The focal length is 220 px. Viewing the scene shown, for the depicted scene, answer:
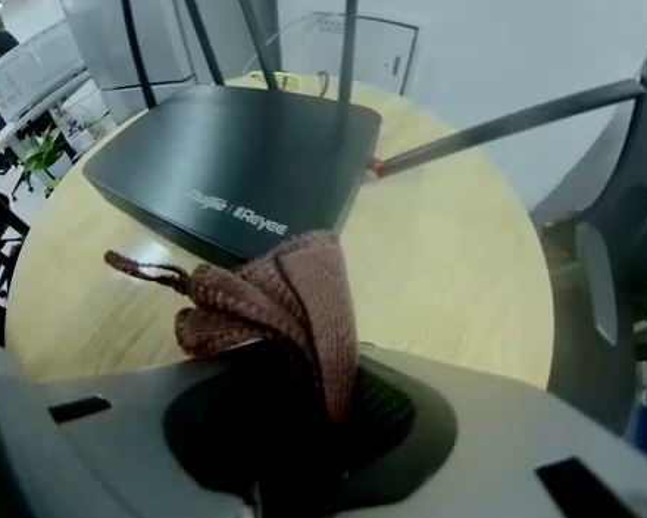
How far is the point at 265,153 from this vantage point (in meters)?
0.14

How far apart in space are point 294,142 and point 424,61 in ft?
1.65

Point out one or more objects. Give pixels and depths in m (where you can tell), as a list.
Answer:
- router (233,168): 0.133 m
- bunched brown cloth (277,300)

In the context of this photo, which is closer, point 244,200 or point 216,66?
point 244,200

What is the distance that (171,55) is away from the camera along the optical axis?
31.8 cm

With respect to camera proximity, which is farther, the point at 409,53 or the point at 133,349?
the point at 409,53

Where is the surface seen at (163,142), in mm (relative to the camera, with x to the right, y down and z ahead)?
(-130, -92, 140)

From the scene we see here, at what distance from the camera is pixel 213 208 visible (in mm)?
127

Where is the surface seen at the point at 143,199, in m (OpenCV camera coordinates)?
(-0.123, -0.038, 0.122)

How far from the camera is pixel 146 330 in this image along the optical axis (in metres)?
0.12

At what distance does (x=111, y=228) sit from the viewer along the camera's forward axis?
0.16 m

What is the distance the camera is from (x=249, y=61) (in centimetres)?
56.8

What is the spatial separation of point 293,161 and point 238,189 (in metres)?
0.04

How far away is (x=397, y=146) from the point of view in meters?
0.22

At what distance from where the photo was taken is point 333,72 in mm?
494

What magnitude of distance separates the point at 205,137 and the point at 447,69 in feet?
1.81

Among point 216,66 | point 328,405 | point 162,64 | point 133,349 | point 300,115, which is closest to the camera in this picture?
point 328,405

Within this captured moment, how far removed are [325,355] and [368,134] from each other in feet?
0.49
